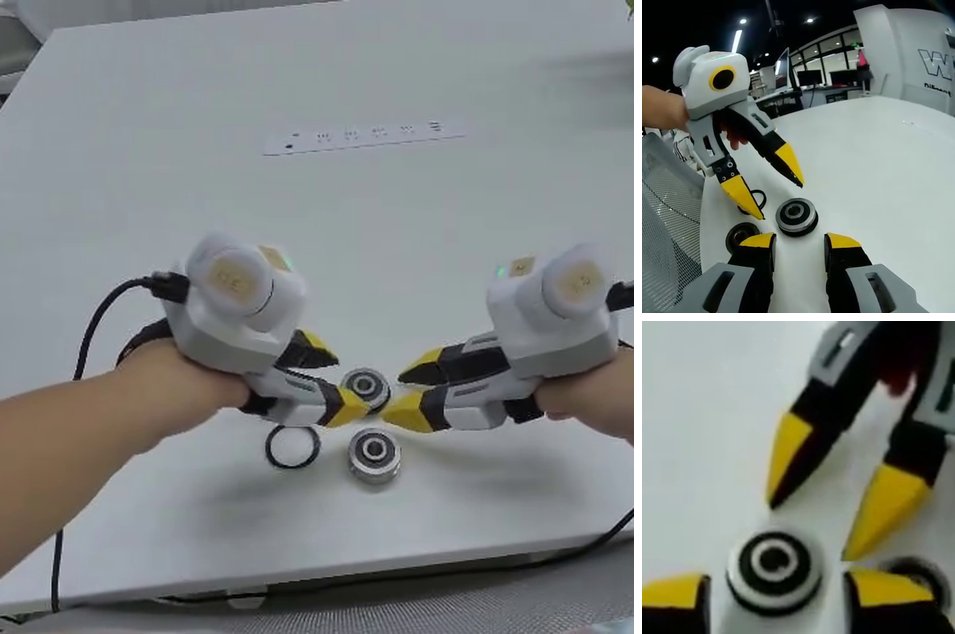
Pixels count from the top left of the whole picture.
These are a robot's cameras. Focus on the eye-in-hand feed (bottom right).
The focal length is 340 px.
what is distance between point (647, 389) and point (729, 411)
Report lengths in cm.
Measured point to point, point (647, 389) and point (729, 411) are 7.3 cm apart.

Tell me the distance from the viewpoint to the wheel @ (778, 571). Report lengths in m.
The wheel @ (778, 571) appears at a camera distance of 0.141 m.

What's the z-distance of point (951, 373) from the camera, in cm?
From the viewpoint of this photo, point (951, 373) is 13.3 cm away.

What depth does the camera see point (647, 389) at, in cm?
In camera coordinates, point (647, 389) has a depth of 23.6 cm.

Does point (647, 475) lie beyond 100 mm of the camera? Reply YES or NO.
YES

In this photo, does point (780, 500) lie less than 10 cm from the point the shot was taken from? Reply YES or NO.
NO

